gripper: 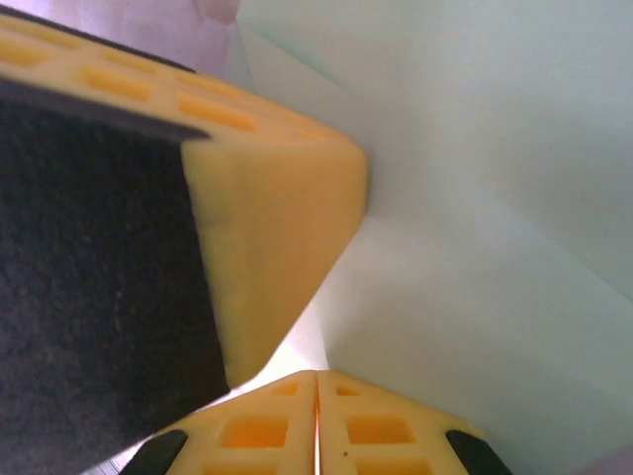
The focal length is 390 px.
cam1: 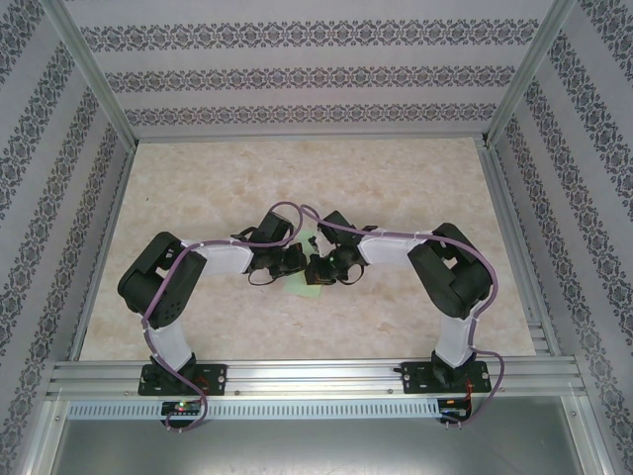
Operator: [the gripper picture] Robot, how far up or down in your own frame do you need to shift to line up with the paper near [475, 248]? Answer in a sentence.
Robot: In the eye-in-hand camera, the up/down gap between the gripper's aim and the paper near [475, 248] is 4.4 cm up.
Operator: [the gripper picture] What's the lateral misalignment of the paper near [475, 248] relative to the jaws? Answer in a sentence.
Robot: Lining my fingers up with the paper near [475, 248] takes a sideways move of 2.5 cm to the right.
